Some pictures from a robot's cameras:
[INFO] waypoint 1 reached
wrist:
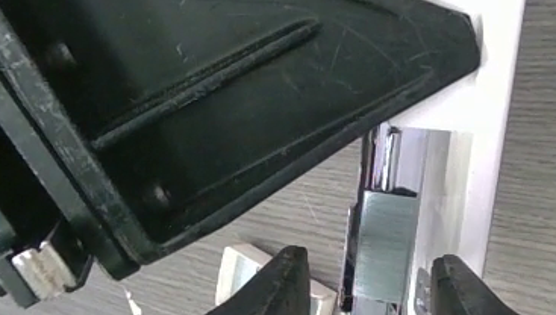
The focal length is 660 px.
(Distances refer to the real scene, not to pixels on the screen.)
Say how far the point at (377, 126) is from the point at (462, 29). That's roughly 2.7 cm.
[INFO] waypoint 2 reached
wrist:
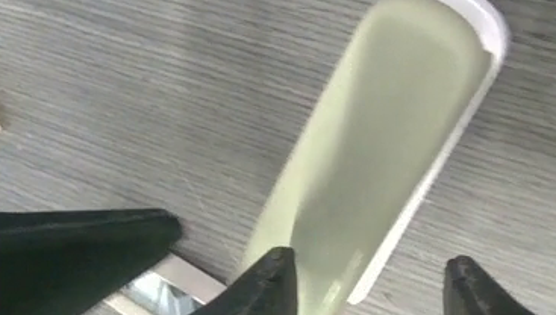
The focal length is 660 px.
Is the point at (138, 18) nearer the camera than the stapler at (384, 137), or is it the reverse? The stapler at (384, 137) is closer to the camera.
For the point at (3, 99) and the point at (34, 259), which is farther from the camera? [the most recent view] The point at (3, 99) lies farther out.
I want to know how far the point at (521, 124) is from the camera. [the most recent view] Depth: 16.3 cm.
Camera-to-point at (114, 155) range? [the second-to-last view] Looks like 12.3 cm.
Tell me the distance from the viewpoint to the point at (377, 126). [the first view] Around 13.4 cm.
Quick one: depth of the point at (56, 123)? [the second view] I'd estimate 25.5 cm.
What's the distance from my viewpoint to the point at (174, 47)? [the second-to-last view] Roughly 12.9 cm from the viewpoint.
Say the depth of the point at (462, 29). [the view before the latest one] It's about 13.4 cm away.
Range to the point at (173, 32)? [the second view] Approximately 21.0 cm.
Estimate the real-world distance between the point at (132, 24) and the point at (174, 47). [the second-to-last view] That's roughly 0.8 cm.
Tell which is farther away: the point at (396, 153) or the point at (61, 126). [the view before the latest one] The point at (396, 153) is further.
